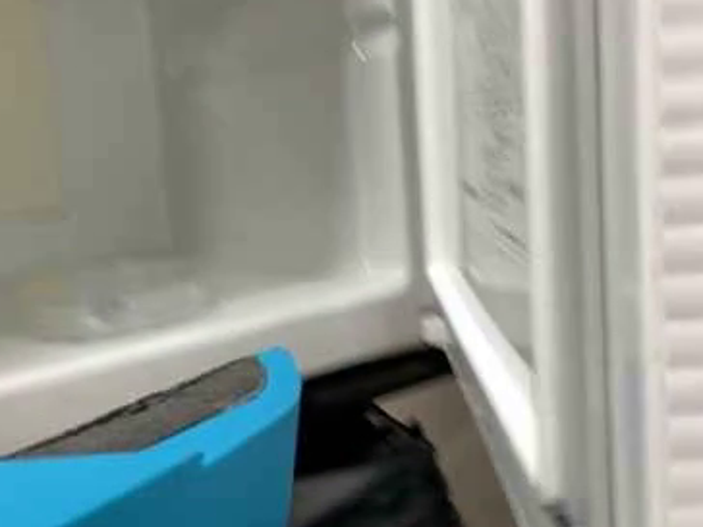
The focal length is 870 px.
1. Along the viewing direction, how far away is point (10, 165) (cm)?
Approximately 59.1 centimetres.
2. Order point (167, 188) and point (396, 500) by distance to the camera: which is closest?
Point (396, 500).
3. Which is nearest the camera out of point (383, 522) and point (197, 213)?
Point (383, 522).
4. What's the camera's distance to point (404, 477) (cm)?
Approximately 41.7 centimetres.
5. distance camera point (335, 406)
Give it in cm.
Approximately 43.7 centimetres.
